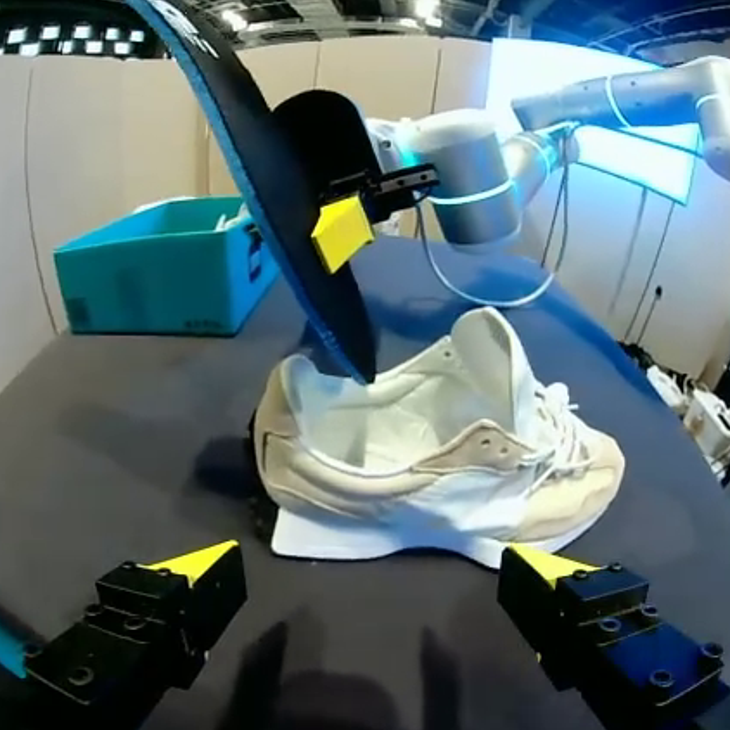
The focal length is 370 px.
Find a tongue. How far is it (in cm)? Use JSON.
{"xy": [485, 339], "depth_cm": 19.3}
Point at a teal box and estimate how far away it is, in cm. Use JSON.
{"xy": [154, 272], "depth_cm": 37.2}
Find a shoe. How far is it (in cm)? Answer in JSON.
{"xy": [466, 457], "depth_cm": 17.9}
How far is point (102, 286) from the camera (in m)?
0.38
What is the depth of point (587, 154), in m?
1.14
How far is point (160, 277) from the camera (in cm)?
37.8
